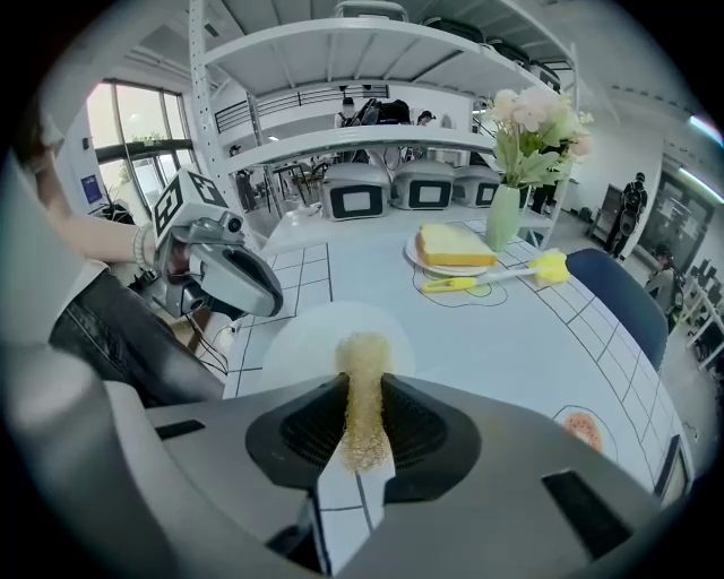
Which one's further back, the spot at (382,234) or the spot at (344,442)?
the spot at (382,234)
Now determine: the spot at (384,242) or the spot at (439,378), which is farther from the camera?
the spot at (384,242)
In this picture, how far from the camera is the spot at (503,400) in mm?
roughly 116 mm
